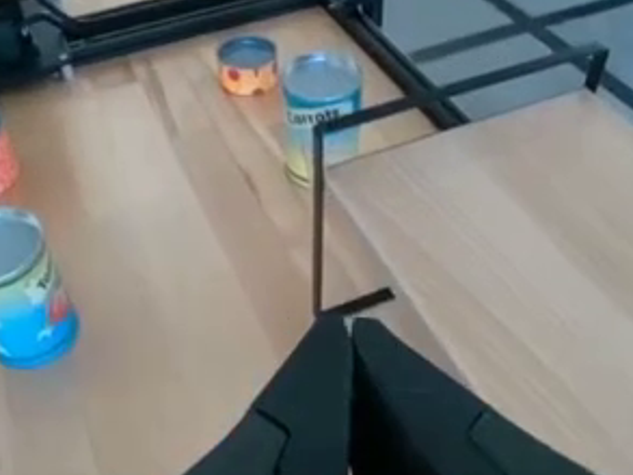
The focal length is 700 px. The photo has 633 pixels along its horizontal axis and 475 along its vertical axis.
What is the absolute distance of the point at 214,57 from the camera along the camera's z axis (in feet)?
2.544

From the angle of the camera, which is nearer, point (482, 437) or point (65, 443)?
point (482, 437)

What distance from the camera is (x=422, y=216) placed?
39.5 centimetres

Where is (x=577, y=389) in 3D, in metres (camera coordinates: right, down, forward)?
(0.116, 0.068, 0.321)

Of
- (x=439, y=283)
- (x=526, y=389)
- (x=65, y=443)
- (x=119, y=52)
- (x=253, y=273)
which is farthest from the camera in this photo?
(x=119, y=52)

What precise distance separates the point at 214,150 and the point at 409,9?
2095 mm

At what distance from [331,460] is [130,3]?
0.883m

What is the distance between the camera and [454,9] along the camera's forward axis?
2.571 metres

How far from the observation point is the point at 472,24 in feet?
8.200

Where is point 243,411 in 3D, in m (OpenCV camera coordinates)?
(-0.051, 0.118, 0.474)

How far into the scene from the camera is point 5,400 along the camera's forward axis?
1.562 ft

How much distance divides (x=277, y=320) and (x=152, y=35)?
42.1 cm

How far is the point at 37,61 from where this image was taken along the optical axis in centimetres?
73.2

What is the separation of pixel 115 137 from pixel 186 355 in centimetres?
27.4

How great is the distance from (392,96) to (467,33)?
188.6 centimetres

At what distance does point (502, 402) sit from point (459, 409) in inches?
10.04

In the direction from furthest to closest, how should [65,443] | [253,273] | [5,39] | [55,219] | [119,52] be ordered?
[119,52]
[5,39]
[55,219]
[253,273]
[65,443]

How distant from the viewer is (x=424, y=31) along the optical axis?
246.8 centimetres

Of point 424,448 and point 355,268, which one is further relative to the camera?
point 355,268

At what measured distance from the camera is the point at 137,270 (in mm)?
559

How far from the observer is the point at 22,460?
0.446 m

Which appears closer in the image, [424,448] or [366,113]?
[424,448]

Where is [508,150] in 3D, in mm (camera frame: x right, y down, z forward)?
(116, -53, 434)
